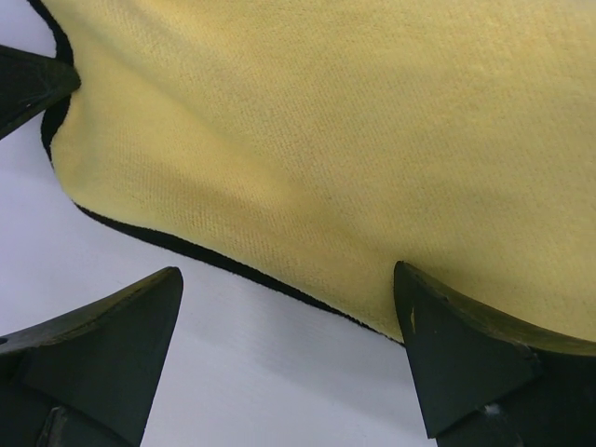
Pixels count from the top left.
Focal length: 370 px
Relative to the hand, does the yellow cloth at x=326, y=122 fall on the left or right? right
How much further along its pointing direction must the tool tip go to reach the level of the yellow cloth at x=326, y=122? approximately 44 mm
